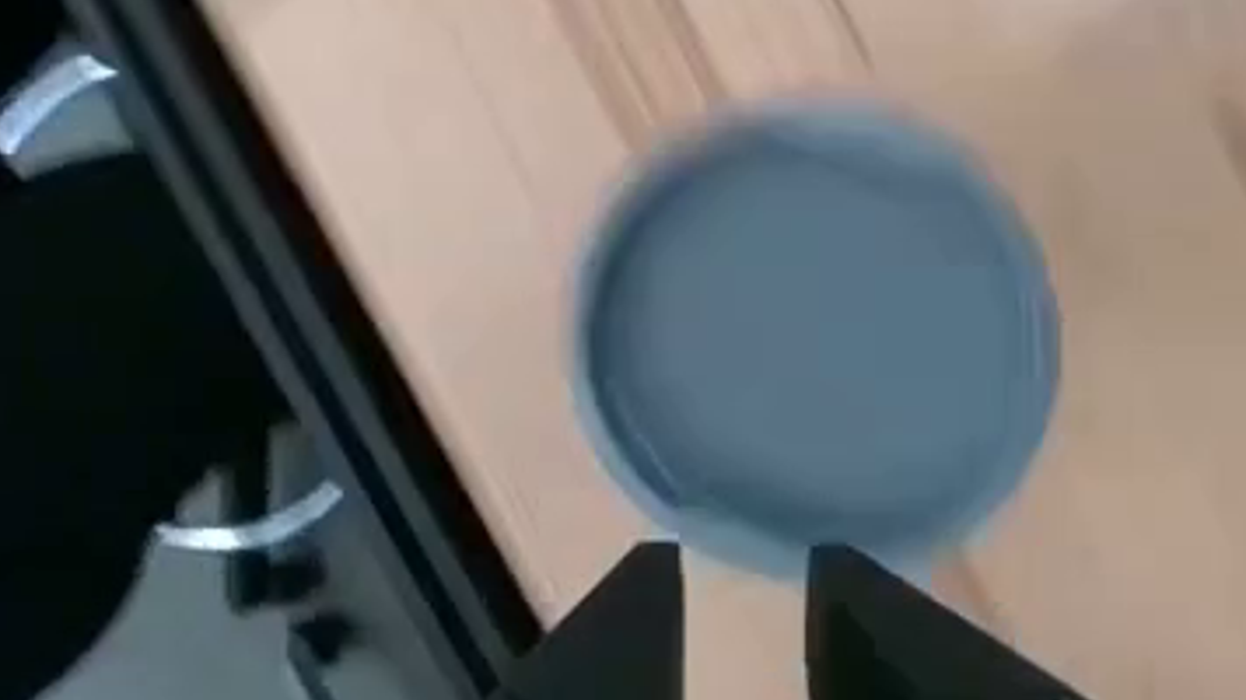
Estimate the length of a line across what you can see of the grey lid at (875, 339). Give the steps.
Real size ≈ 6.3 cm
Opposite edges: (575, 339), (1055, 339)
Apparent size = 1055 - 575 = 480 px
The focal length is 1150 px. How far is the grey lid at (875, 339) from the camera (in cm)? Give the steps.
Depth = focal length * real size / apparent size = 1150 * 6.3 / 480 = 15.1 cm
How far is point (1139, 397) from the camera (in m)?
0.219
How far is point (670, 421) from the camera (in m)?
0.161
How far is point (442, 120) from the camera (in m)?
0.246
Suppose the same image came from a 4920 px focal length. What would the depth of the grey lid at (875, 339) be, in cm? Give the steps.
Depth = focal length * real size / apparent size = 4920 * 6.3 / 480 = 64.6 cm
